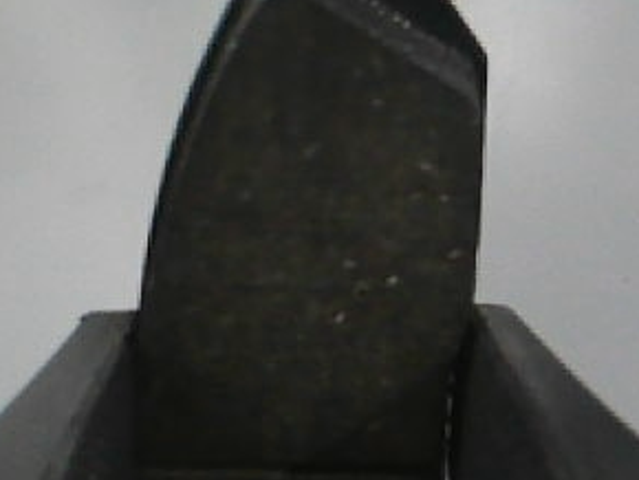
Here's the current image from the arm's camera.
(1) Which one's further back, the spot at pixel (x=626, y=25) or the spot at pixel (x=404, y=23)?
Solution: spot at pixel (x=626, y=25)
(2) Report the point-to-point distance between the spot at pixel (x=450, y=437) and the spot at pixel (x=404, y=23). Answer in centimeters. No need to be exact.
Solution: 5
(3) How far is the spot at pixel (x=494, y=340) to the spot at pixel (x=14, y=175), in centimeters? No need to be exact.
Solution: 205
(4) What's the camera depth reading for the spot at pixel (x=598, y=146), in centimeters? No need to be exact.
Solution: 220
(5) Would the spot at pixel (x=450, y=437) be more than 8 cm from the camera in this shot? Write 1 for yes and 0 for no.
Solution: 1
